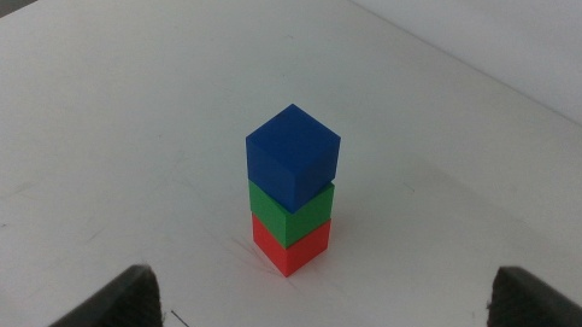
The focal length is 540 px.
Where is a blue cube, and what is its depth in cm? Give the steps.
Pixel: (292, 146)
Edges: (258, 128), (326, 184)
Size in pixels = √((326 - 258)² + (184 - 128)²) = 88 px
Actual size ≈ 6.9 cm
Depth = focal length · actual size / size in pixels = 540 · 6.9 / 88 = 42.3 cm
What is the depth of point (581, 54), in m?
0.589
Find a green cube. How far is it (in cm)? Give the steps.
Pixel: (289, 227)
Edges: (254, 214), (329, 215)
Size in pixels = √((329 - 254)² + (215 - 214)²) = 75 px
Actual size ≈ 6.3 cm
Depth = focal length · actual size / size in pixels = 540 · 6.3 / 75 = 45.4 cm
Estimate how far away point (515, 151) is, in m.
0.595
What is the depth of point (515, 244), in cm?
52.5
